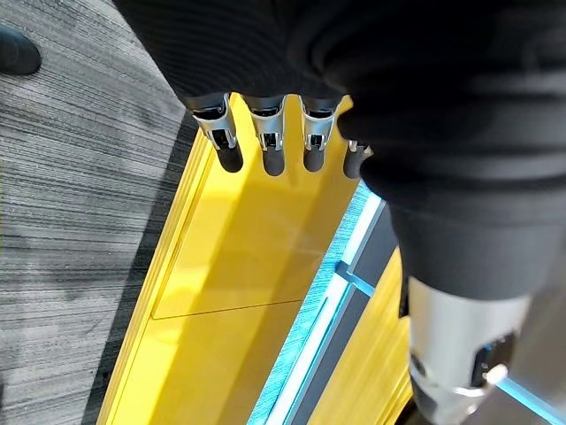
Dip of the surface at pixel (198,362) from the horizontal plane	1°
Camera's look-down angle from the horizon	42°
